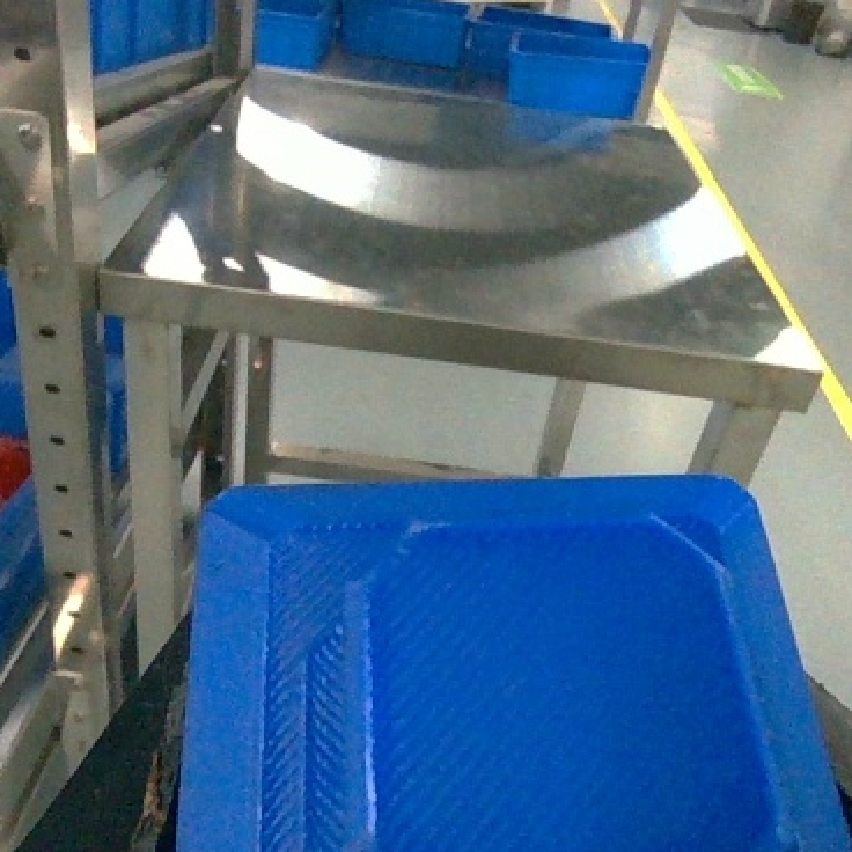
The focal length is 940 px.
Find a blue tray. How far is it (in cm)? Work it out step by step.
Position in the image: (529, 723)
Edge pixels: (186, 713), (813, 713)
Apparent size = 813 - 186 = 627 px
True size ≈ 4.5 cm
Distance from the camera = focal length * true size / apparent size = 940 * 4.5 / 627 = 6.7 cm
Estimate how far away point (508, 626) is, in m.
0.066
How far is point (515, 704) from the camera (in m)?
0.064
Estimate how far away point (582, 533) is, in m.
0.069
